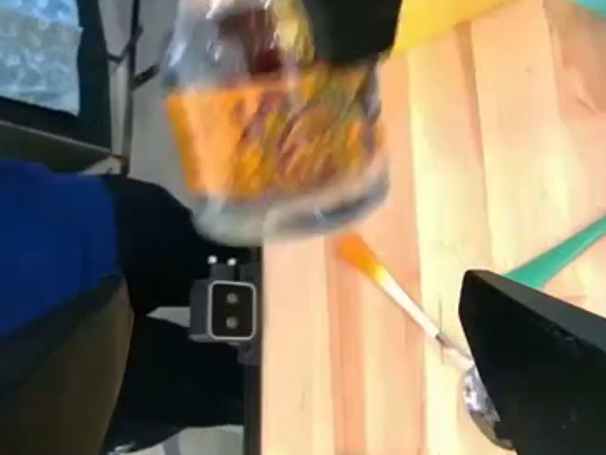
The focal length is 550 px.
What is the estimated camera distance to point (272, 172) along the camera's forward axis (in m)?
0.09

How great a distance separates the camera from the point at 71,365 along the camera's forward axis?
76 millimetres

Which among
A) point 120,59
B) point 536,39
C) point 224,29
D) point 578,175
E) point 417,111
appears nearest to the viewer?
point 224,29

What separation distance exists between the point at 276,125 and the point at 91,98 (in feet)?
8.36

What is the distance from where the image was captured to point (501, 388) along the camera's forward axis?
0.318ft

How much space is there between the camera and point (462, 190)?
341 millimetres

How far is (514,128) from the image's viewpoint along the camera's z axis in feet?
1.07

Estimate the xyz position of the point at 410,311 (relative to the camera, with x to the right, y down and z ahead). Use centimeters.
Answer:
(6.6, 5.2, 34.9)

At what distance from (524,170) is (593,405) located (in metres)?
0.26

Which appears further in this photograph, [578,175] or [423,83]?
[423,83]

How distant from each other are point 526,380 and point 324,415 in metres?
0.31

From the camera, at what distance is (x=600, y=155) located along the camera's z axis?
293 millimetres

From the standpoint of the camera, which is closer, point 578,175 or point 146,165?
point 578,175

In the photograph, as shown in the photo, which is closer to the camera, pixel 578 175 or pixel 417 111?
pixel 578 175

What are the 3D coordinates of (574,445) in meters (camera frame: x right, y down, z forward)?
(0.038, 0.030, 0.080)

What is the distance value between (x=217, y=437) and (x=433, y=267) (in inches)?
55.87

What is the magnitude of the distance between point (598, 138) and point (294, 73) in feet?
0.85

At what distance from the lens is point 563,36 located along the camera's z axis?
0.31m

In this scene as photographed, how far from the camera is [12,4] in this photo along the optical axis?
2.27 metres

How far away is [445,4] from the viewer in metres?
0.33

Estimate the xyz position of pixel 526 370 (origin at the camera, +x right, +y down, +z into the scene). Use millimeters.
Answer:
(35, 22, 90)

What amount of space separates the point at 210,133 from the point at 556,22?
0.29 meters

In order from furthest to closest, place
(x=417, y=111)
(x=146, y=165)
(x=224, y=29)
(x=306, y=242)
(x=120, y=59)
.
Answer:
(x=120, y=59) → (x=146, y=165) → (x=306, y=242) → (x=417, y=111) → (x=224, y=29)
